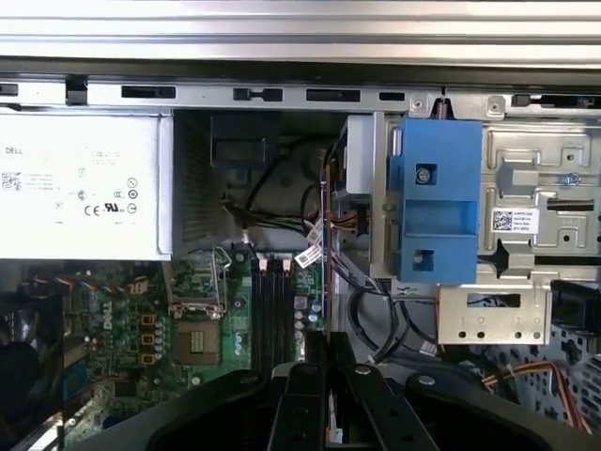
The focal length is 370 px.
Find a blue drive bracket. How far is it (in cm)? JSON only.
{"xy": [435, 173], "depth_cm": 18.6}
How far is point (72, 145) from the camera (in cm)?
19.5
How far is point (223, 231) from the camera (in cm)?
32.8
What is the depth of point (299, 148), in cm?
34.4
